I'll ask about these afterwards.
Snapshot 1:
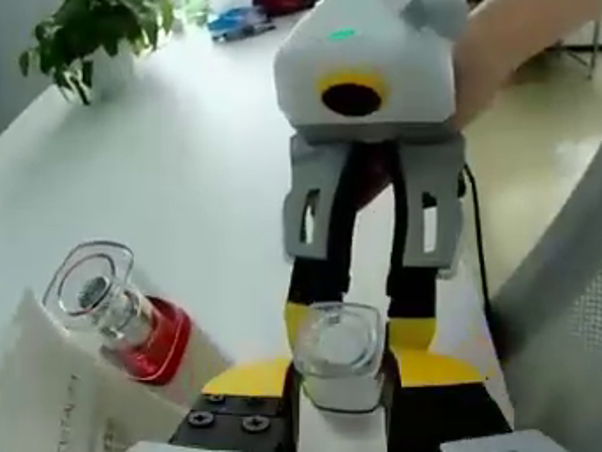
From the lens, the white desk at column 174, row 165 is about 48 cm away.
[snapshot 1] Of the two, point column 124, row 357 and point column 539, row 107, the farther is point column 539, row 107.
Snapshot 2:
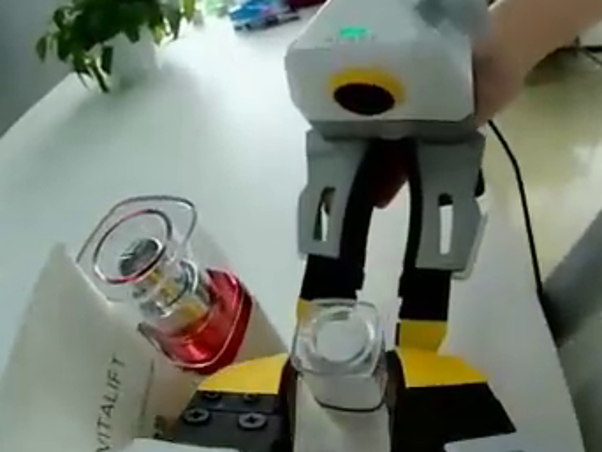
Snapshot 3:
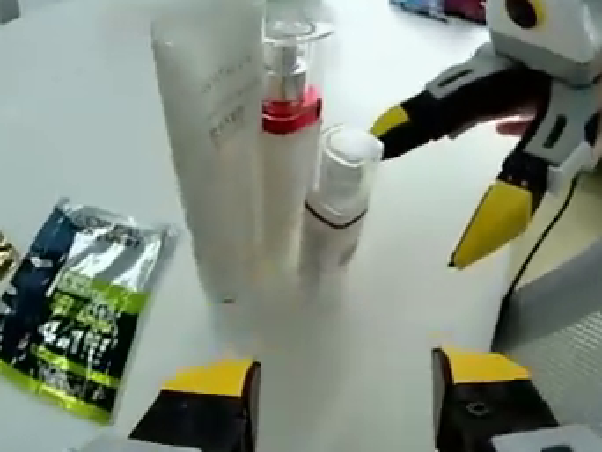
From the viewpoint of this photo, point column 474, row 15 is 88 cm away.
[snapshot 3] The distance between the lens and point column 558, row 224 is 150 cm.
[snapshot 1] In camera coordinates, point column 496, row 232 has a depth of 124 cm.
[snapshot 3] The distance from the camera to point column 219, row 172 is 14 cm.
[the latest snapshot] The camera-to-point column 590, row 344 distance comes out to 18 cm.
